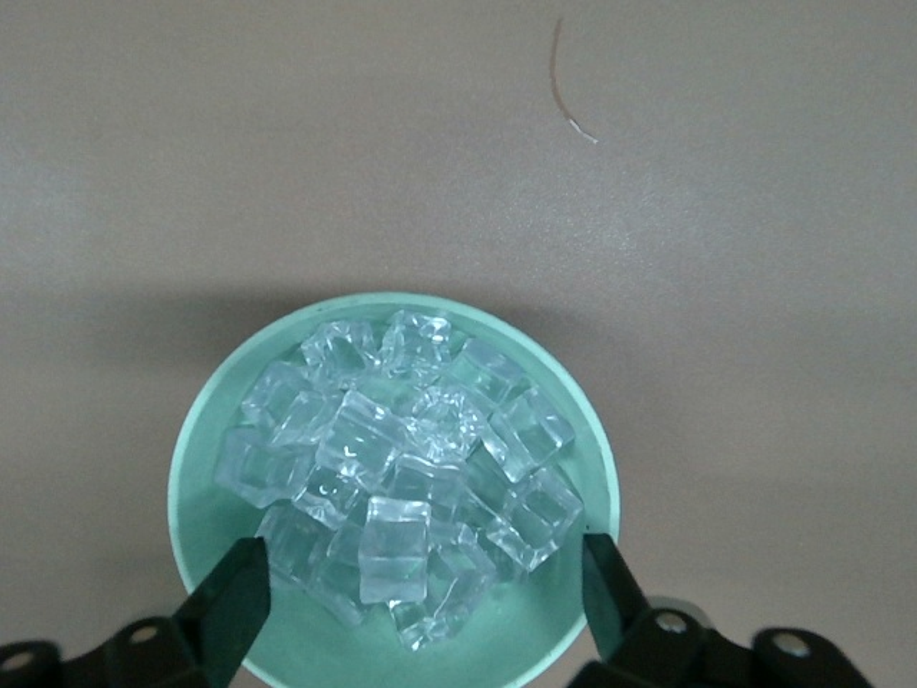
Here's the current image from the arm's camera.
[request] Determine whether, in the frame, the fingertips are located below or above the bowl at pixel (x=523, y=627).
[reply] Above.
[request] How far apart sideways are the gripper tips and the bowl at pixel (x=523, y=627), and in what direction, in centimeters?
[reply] 3.1 cm to the right.
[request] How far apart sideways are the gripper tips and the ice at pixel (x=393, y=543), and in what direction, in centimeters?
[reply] 1.2 cm to the left.
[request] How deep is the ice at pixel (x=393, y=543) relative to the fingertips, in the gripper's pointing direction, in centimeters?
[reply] ~2.3 cm.
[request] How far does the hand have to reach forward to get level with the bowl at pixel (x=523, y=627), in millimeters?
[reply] ~11 mm.
